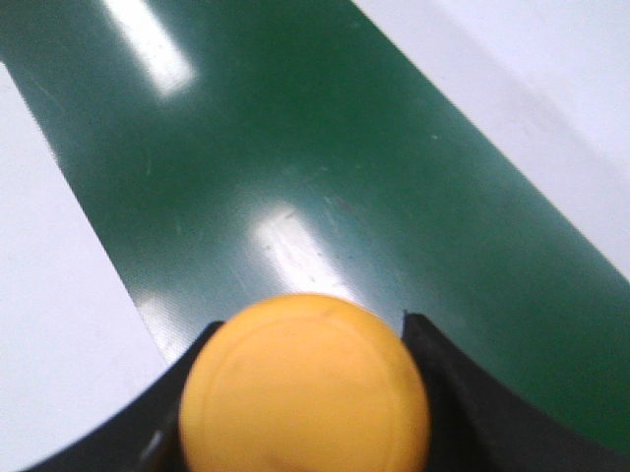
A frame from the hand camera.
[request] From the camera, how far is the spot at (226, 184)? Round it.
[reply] 8 in
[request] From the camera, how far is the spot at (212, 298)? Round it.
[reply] 7 in
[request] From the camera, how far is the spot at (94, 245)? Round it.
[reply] 11 in
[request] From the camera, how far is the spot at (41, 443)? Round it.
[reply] 10 in
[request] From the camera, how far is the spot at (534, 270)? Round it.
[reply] 7 in
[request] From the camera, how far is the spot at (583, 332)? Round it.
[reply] 6 in
